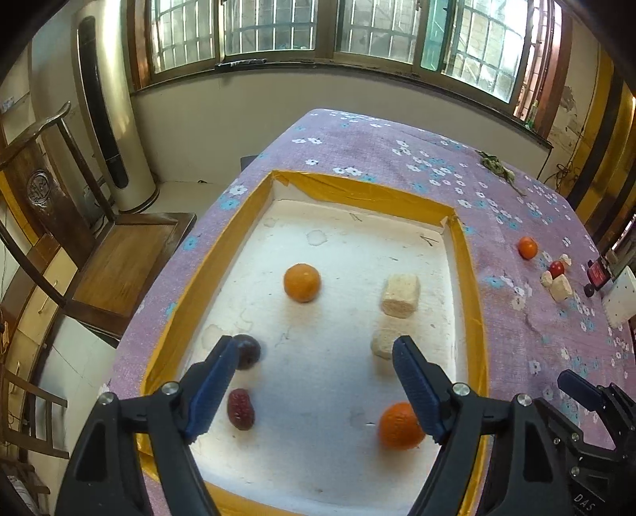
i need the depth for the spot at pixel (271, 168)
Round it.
0.34m from the camera.

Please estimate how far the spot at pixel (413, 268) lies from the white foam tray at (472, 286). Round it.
Close to 0.07m.

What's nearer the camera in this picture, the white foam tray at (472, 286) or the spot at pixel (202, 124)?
The white foam tray at (472, 286) is the nearer one.

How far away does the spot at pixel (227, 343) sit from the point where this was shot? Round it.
The spot at pixel (227, 343) sits about 0.10m away.

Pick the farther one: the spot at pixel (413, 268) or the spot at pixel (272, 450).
It would be the spot at pixel (413, 268).

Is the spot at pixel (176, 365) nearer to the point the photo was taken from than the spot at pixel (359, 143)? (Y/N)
Y.

